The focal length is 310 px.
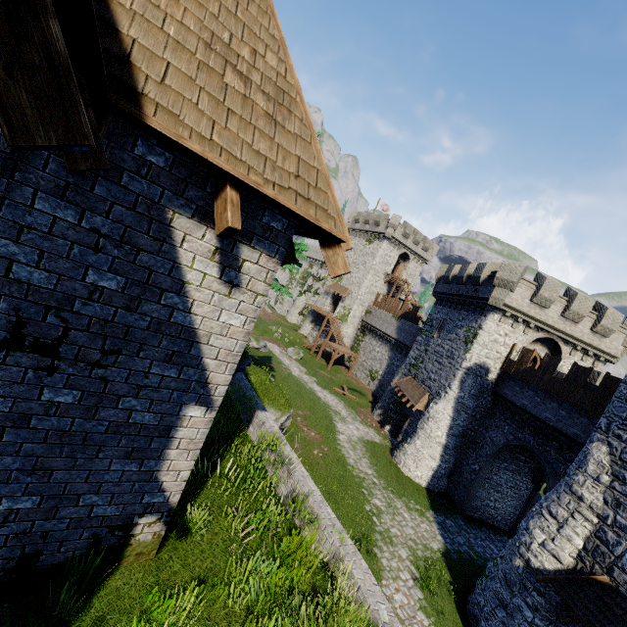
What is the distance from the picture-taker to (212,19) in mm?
3732

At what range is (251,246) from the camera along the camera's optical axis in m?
4.27

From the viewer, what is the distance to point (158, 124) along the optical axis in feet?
9.53

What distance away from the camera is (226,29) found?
12.6 ft

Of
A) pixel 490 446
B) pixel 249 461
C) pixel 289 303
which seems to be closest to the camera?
pixel 249 461

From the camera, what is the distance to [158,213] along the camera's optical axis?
3617mm

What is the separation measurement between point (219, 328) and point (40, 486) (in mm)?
2895

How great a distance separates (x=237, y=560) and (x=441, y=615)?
1244 centimetres

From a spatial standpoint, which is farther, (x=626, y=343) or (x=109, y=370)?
(x=626, y=343)

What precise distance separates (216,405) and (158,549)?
2.87m

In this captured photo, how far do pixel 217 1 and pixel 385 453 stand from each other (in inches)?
1074

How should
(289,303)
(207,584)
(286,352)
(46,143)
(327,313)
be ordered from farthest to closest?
(289,303) → (327,313) → (286,352) → (207,584) → (46,143)

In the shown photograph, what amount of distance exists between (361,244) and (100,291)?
1916 inches

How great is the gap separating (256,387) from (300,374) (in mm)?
17966

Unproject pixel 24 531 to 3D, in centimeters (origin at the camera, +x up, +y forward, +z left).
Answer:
(-277, 398, 367)

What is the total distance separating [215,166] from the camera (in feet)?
10.6

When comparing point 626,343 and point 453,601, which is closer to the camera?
point 453,601

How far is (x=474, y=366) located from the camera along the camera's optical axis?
23.0 meters

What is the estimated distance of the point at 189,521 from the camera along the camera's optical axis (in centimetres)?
608

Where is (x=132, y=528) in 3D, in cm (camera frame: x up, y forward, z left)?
(-324, 472, 272)

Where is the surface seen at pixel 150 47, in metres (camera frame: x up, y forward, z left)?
(2.64, 3.11, 1.62)

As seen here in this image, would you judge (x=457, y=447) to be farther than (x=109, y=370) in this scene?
Yes

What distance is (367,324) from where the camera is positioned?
46219 mm
